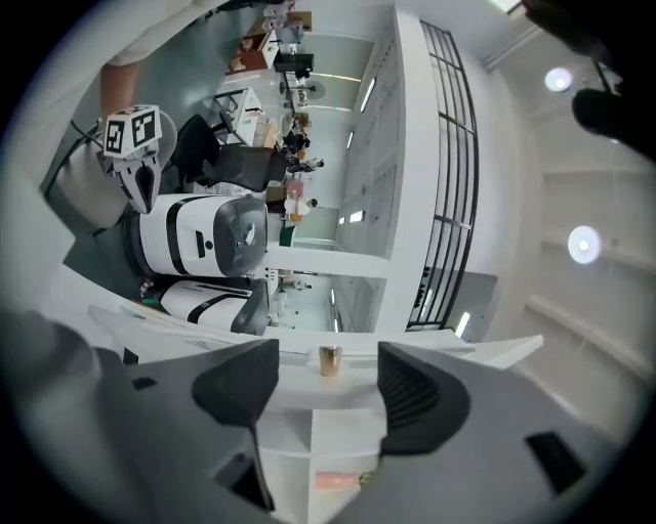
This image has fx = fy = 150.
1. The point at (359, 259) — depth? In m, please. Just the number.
1.65
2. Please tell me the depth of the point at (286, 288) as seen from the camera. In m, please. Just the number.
7.19
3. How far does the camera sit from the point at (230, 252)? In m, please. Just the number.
0.82
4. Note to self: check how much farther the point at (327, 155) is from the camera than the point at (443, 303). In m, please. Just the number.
3.54
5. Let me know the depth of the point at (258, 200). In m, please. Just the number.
1.15
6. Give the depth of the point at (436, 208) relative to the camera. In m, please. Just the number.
1.71
